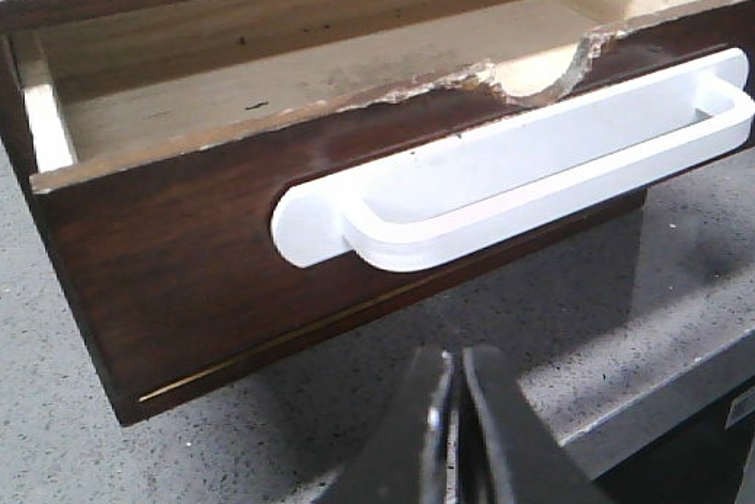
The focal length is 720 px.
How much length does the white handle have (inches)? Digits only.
7.2

